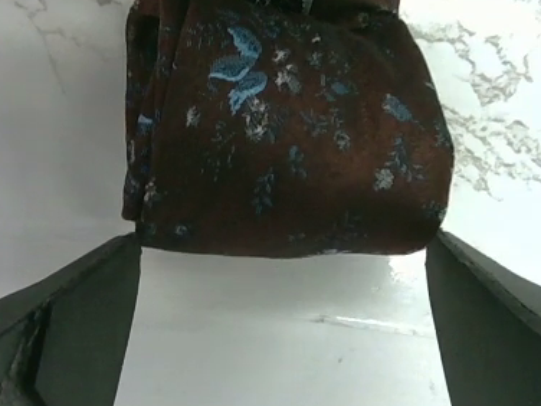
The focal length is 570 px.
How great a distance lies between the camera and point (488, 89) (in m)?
0.16

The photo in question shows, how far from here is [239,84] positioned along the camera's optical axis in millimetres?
110

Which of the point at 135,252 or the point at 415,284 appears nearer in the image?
the point at 135,252

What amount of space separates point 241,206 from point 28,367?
0.05 m

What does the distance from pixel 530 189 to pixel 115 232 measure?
124 mm

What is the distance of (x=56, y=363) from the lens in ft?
0.32

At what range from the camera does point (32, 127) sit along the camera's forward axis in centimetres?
15.4

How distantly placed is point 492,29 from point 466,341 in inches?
3.55

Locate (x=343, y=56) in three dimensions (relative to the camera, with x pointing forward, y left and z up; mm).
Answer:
(120, -16, 31)

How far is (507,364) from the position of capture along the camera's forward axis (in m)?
0.10

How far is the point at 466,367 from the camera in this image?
0.12m

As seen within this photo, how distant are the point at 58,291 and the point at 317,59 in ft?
0.22

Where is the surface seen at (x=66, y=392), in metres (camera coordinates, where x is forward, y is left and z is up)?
(0.102, 0.036, -0.033)

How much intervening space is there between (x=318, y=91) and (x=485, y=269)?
4.9 cm

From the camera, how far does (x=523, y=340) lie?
89mm

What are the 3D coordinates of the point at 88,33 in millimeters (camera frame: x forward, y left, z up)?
(149, 48, 45)

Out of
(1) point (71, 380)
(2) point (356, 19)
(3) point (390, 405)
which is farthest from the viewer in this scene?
(3) point (390, 405)

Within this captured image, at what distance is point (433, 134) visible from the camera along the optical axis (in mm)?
118

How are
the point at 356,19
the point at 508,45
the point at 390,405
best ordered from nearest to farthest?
the point at 356,19 < the point at 508,45 < the point at 390,405

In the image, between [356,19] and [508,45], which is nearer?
[356,19]

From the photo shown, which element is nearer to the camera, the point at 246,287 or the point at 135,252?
the point at 135,252

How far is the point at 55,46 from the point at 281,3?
63 mm

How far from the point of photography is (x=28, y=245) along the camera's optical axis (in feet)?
0.53
